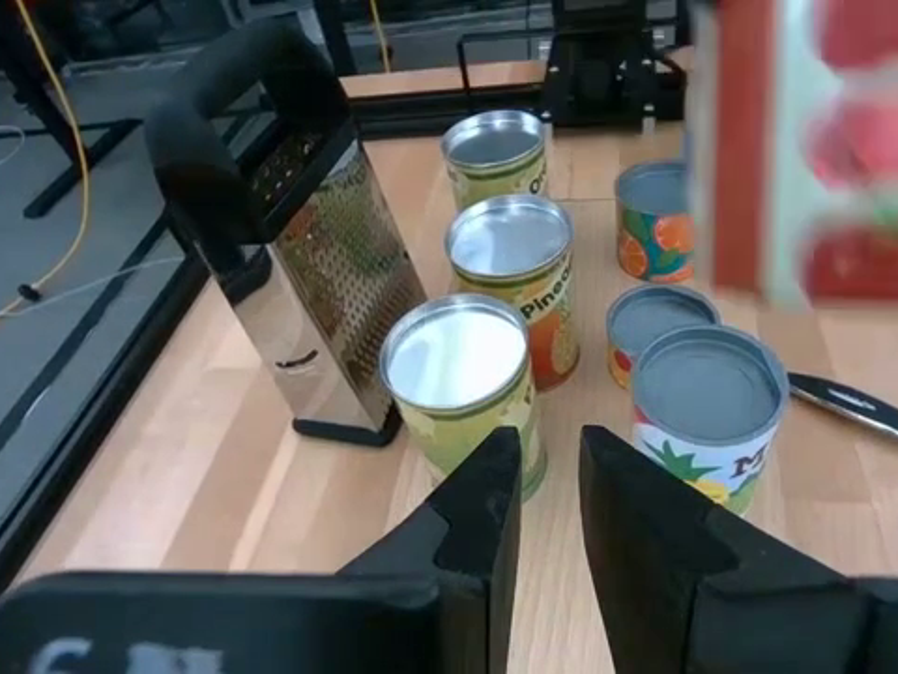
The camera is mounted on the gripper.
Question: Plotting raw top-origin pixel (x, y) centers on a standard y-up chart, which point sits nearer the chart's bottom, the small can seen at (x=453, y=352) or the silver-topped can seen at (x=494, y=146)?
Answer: the silver-topped can

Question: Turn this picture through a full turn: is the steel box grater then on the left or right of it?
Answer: left

